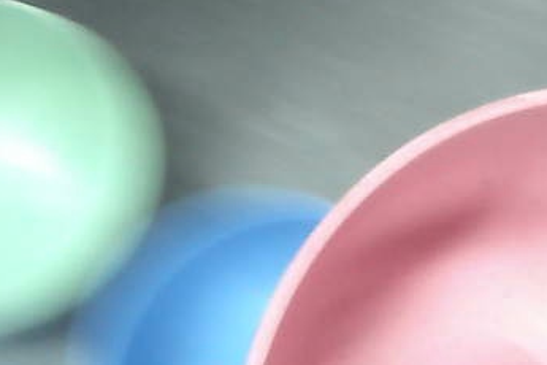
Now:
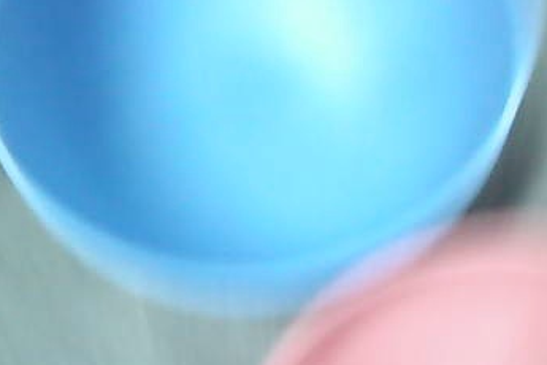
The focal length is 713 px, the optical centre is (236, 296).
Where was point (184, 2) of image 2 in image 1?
[247, 281]
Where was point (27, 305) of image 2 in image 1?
out of view
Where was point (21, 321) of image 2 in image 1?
out of view
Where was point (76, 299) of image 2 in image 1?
out of view
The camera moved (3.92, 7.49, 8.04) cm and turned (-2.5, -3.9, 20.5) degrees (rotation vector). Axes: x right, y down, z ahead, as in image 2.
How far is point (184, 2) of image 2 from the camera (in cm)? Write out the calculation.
Match in image 1: (247, 281)
Lens distortion: small
Without the rotation = (247, 281) rotated by (2.5, 3.9, -20.5) degrees = (283, 239)
Shift in y = 239 − 2 = 237 px
Pixels from centre = 239 − 296 = -57 px
Depth = (focal length × move down − pixels from centre × move ahead) / shift = (713 × 7.49 − (-57) × 8.04) / 237 = (5340.37 − (-458.28)) / 237 = 5798.65 / 237 = 24.5 cm
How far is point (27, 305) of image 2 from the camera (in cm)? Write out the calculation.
Match in image 1: out of view, so can't triangulate
Depth ≈ 24.9 cm
